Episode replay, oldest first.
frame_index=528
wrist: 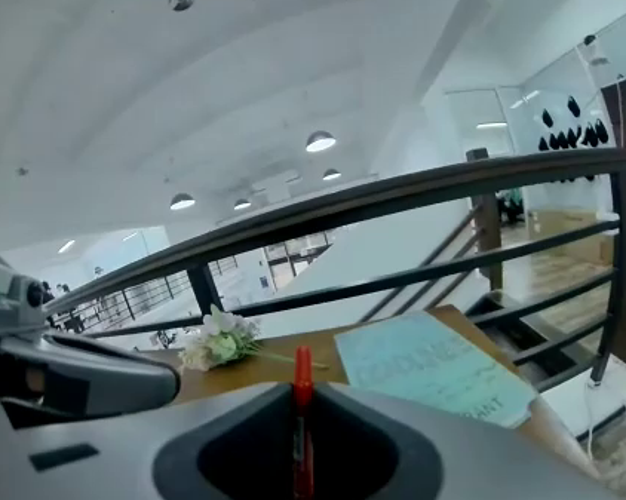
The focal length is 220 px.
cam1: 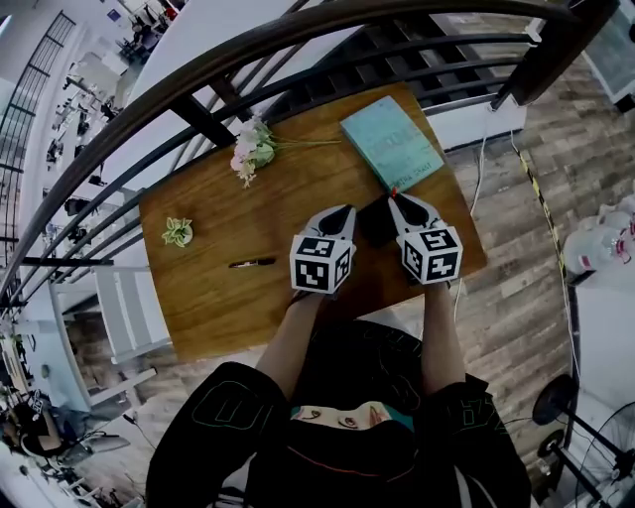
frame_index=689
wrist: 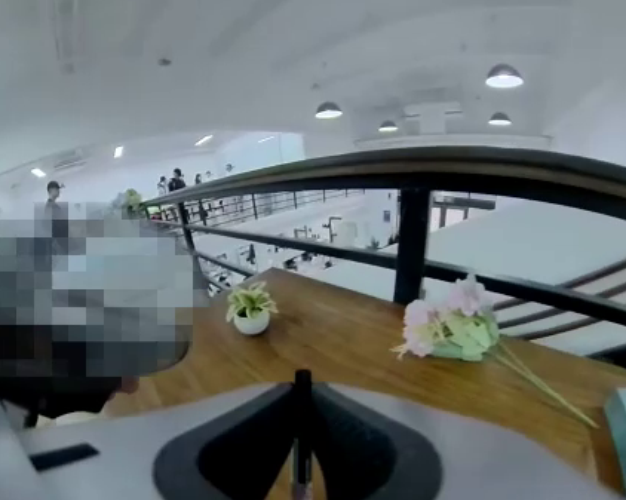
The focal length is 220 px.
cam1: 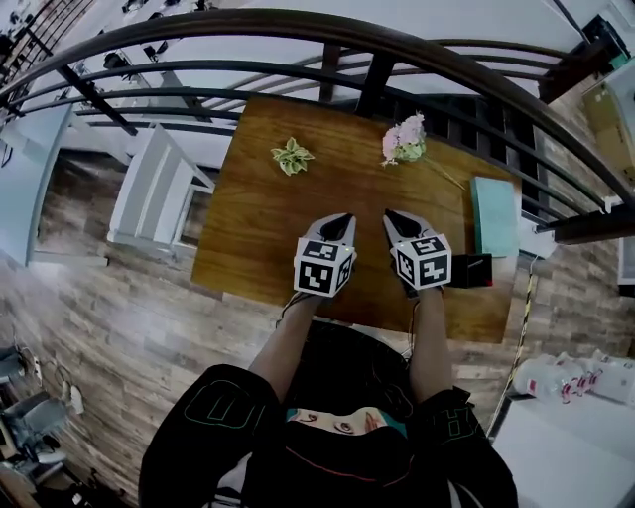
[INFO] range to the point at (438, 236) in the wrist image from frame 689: 166 centimeters
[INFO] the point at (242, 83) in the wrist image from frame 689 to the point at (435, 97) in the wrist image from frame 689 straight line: 365 centimeters
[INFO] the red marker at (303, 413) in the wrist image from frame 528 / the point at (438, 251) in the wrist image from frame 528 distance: 210 centimeters
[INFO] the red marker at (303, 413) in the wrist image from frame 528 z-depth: 9 centimeters
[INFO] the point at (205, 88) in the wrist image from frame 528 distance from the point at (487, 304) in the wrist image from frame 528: 444 centimeters
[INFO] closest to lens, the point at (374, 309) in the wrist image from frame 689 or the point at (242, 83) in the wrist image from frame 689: the point at (374, 309) in the wrist image from frame 689
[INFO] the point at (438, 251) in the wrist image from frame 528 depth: 187 centimeters
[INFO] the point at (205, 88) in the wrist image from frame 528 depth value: 282 centimeters
